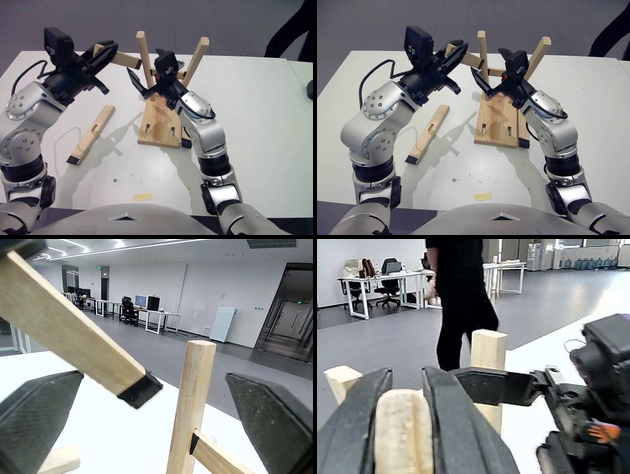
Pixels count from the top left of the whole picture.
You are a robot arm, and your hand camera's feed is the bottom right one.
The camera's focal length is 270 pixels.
The point at (x=594, y=358) is at a depth of 17.6 cm.
The z-distance from the camera to the point at (x=442, y=394) is 7.4 cm.
The actual distance between the point at (x=442, y=394) and the point at (x=321, y=446) is close to 3.4 cm.
Looking through the camera, the point at (x=464, y=441) is about 6.1 cm away.
Looking through the camera, the point at (x=321, y=446) is about 5.6 cm away.
The distance between the lens and the point at (x=388, y=410) is 6.5 cm.
